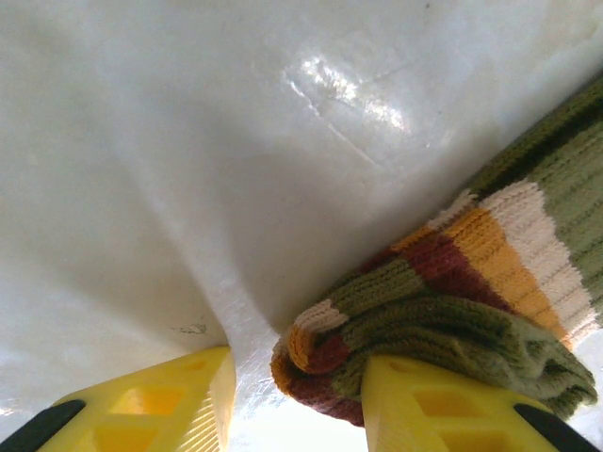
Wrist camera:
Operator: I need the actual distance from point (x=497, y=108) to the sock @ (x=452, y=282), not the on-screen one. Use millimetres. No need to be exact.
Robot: 36mm
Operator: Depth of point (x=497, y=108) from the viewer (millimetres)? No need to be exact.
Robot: 71mm
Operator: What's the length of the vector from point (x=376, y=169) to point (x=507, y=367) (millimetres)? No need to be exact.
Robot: 48mm
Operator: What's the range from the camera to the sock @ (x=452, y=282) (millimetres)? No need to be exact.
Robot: 79mm
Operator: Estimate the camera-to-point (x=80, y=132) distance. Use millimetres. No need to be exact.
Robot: 55mm
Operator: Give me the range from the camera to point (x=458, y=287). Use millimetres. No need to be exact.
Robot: 79mm
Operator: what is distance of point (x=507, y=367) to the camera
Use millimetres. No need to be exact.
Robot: 73mm
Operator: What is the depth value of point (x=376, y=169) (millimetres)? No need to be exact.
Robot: 72mm
